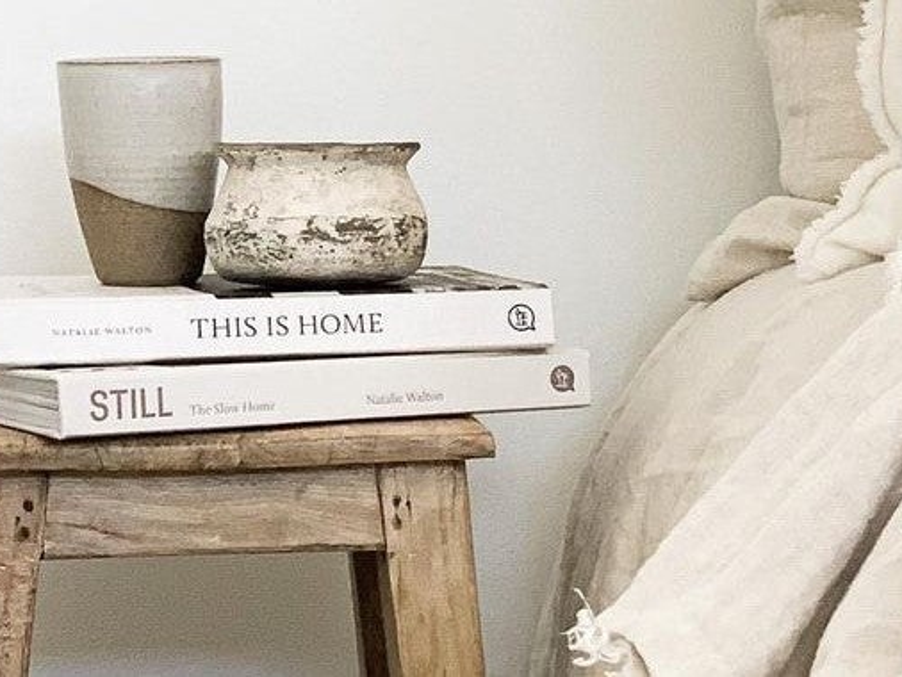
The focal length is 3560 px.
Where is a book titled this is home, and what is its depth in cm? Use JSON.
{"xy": [237, 318], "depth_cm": 173.0}
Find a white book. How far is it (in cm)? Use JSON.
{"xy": [252, 392], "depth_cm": 171.7}
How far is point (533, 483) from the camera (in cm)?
219.9
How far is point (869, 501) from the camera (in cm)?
148.4
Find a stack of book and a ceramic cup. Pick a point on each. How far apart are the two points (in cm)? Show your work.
Stack of book: at (241, 355), depth ≈ 172.8 cm
Ceramic cup: at (141, 163), depth ≈ 183.0 cm
Offset across the image ≈ 11.7 cm
Depth offset = 183.0 − 172.8 = 10.2 cm
Total distance = √(offset across the image² + depth offset²) = √(11.7² + 10.2²) = 15.5 cm
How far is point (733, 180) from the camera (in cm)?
220.8
